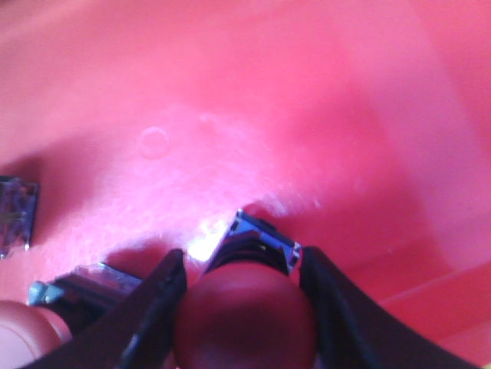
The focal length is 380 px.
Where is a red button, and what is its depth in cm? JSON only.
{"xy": [246, 319], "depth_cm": 8.7}
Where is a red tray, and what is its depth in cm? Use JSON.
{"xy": [252, 115], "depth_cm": 18.1}
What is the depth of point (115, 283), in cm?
16.4
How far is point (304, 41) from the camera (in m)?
0.18
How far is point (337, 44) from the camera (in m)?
0.18
